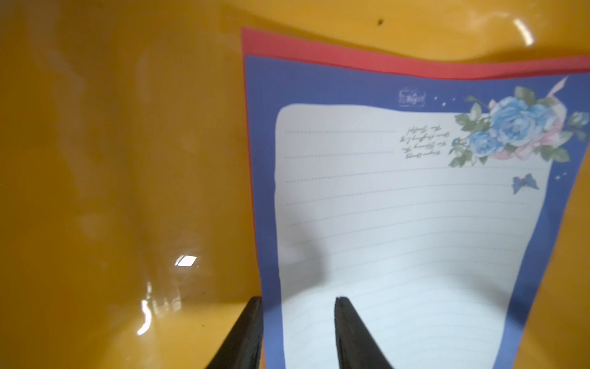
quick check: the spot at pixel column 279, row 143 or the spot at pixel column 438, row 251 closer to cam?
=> The spot at pixel column 279, row 143
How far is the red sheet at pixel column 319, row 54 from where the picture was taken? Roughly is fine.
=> About 8 centimetres
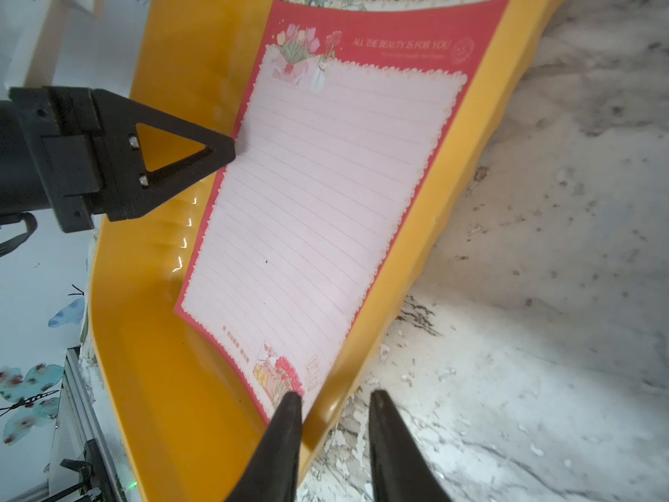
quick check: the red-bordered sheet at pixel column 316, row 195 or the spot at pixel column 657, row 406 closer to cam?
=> The spot at pixel column 657, row 406
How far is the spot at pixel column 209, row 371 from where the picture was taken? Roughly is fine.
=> About 23 centimetres
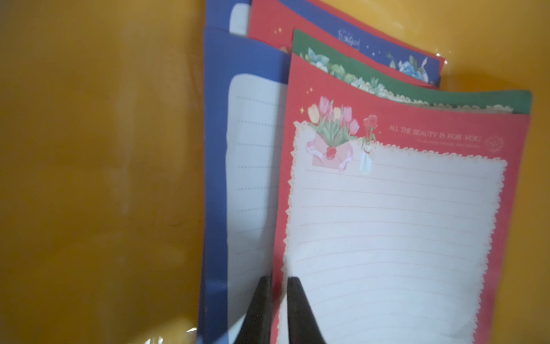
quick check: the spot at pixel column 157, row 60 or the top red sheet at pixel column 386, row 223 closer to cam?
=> The spot at pixel column 157, row 60
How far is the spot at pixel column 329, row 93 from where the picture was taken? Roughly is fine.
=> About 10 centimetres
